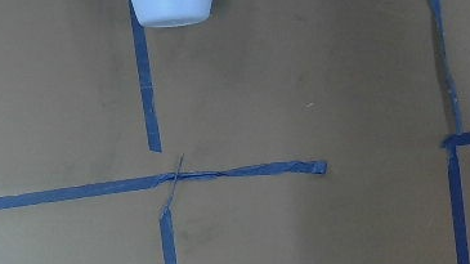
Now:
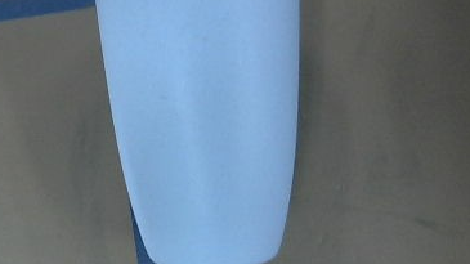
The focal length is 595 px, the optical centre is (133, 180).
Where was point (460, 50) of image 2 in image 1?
out of view
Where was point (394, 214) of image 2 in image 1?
[281, 13]
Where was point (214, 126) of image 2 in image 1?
out of view
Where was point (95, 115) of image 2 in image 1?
out of view
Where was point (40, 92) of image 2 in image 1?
out of view
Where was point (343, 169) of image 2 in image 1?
out of view
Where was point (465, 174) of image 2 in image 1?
out of view
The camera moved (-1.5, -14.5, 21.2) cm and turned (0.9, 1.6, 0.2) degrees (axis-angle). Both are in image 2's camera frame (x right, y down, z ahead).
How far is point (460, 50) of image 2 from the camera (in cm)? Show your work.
In image 1: out of view, so can't triangulate
Depth by eye: about 27.7 cm
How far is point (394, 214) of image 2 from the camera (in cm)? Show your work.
In image 1: (281, 13)
Lens distortion: small
With the camera's turn undone = (281, 13) rotated by (-0.9, -1.6, -0.2) degrees = (262, 24)
Shift in y = 24 - 214 = -190 px
Pixels from centre = 24 - 180 = -156 px
Depth = (focal length * move down - pixels from centre * move ahead) / shift = (595 * (-14.5) - (-156) * 21.2) / (-190) = (-8627.5 - (-3307.2)) / (-190) = -5320.3 / (-190) = 28.0 cm
